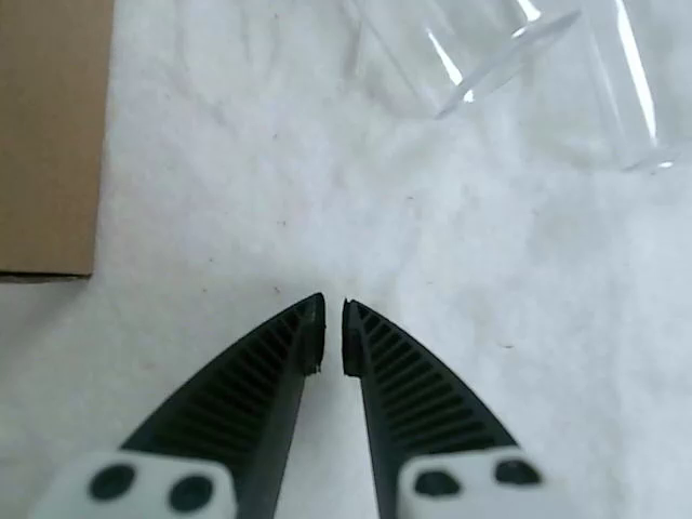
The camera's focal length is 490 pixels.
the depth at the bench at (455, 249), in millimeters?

183 millimeters

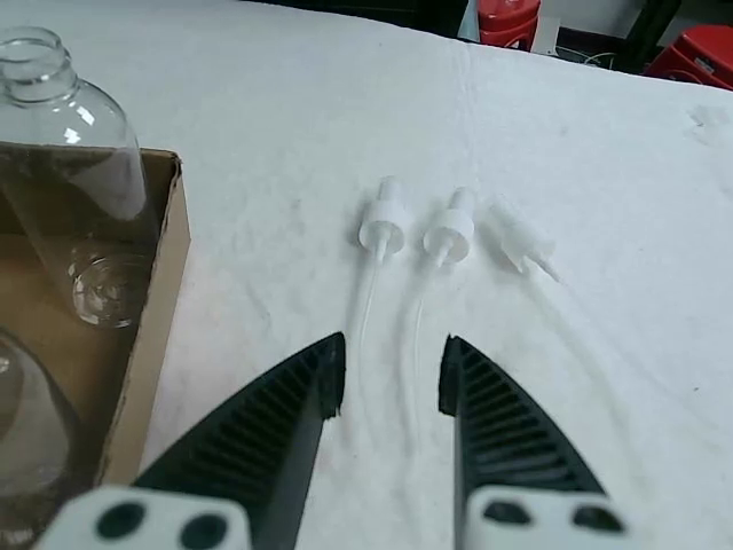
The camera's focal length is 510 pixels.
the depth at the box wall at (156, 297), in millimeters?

192 millimeters

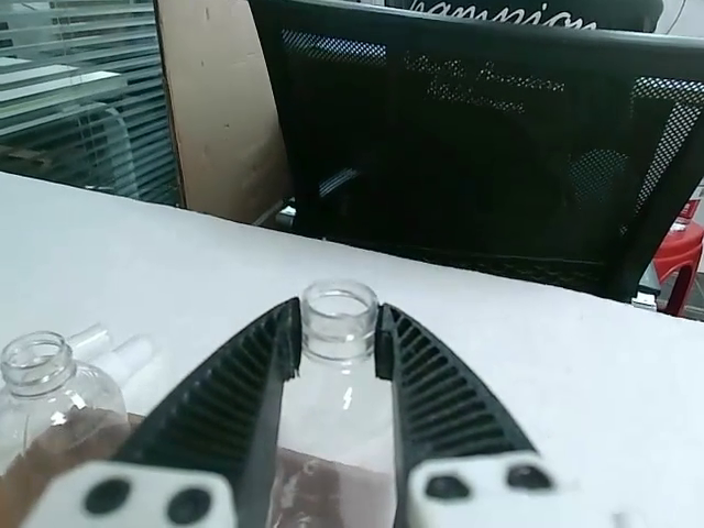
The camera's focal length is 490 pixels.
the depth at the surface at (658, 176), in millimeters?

448 millimeters

